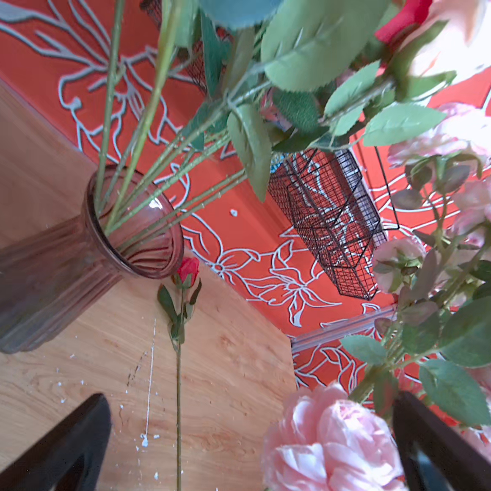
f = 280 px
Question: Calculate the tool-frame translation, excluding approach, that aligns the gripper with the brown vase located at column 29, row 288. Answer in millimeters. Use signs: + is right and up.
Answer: -186, -53

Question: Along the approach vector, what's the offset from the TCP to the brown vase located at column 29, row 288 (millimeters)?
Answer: 143

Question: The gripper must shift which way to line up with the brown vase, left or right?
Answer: left

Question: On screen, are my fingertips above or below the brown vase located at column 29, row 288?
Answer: below

